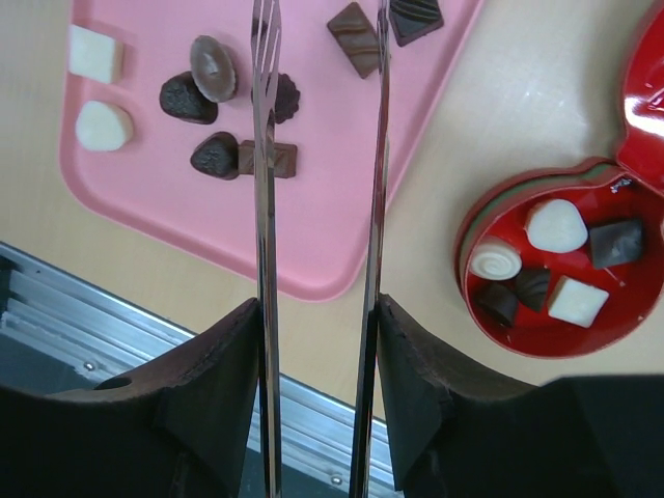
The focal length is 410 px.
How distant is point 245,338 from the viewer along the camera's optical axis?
11.6cm

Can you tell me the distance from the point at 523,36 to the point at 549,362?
0.706 feet

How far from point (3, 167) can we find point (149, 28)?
159mm

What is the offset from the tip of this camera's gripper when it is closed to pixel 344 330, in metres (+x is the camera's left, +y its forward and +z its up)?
(-0.013, 0.158, -0.039)

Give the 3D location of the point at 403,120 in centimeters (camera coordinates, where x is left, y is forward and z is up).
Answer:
(-4.1, 24.4, 7.8)

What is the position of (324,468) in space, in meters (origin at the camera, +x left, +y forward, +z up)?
(0.009, 0.365, -0.194)

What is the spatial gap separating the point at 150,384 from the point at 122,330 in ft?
1.006

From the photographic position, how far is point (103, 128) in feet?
0.834

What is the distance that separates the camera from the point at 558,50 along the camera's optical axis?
221 mm

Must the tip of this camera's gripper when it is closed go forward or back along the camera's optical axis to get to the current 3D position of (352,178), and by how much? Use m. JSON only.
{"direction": "forward", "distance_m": 0.112}

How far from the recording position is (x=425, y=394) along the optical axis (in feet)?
0.230

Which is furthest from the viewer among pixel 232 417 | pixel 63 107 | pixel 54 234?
pixel 54 234

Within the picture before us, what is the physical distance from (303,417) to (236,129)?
0.779ft

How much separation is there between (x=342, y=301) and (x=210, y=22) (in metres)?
0.197

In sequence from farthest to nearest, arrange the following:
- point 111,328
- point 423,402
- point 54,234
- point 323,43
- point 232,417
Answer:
point 111,328, point 54,234, point 323,43, point 232,417, point 423,402

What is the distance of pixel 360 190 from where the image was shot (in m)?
0.264

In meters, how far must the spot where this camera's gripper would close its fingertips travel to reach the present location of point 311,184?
0.134

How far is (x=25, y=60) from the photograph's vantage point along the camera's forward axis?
0.869ft

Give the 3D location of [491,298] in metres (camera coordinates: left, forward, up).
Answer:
(-0.099, 0.259, -0.029)

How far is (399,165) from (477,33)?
0.083m

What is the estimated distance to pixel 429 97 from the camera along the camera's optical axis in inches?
9.32

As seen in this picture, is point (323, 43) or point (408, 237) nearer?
point (323, 43)

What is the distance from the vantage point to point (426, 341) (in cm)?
9.8

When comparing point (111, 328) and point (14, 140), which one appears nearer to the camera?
point (14, 140)

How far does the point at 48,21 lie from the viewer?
253 millimetres

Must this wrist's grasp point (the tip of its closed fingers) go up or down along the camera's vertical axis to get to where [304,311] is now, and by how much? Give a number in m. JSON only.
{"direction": "down", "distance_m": 0.025}

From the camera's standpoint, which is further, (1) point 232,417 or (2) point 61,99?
(2) point 61,99
